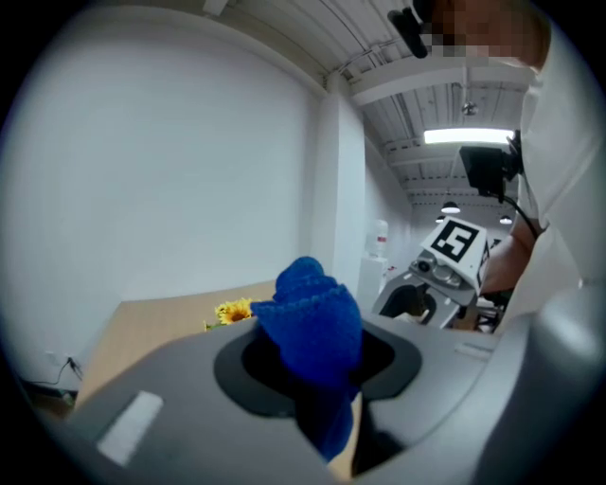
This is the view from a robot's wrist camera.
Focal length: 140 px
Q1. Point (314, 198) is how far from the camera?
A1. 1.139 metres

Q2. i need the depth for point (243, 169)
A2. 0.747 metres

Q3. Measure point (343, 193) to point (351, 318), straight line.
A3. 1.087 metres

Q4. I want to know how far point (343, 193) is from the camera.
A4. 1.044 metres

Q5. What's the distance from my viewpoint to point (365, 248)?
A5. 1.560 metres

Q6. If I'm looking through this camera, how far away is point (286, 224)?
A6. 0.987 metres

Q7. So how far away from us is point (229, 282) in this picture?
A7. 0.762 metres

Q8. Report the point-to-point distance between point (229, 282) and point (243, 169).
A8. 0.671 metres

